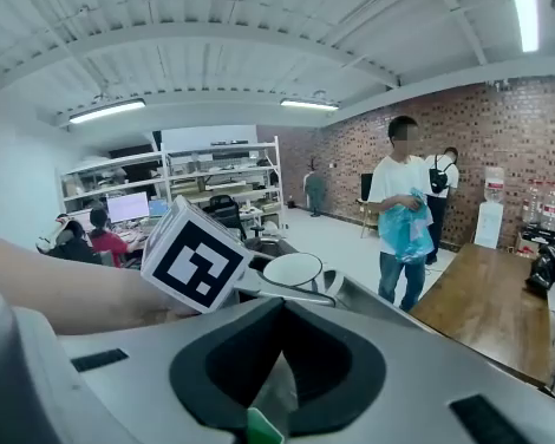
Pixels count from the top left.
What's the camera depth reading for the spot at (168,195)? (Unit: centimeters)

254

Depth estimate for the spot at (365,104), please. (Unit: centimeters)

289

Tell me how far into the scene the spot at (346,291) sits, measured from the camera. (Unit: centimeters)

32

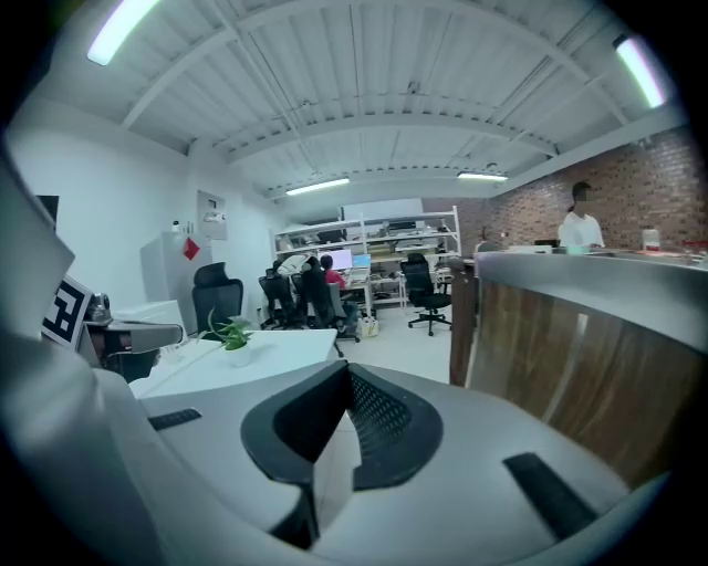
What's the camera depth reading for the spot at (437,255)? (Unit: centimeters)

300

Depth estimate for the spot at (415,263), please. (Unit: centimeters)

246

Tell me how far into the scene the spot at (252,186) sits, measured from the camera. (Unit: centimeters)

276

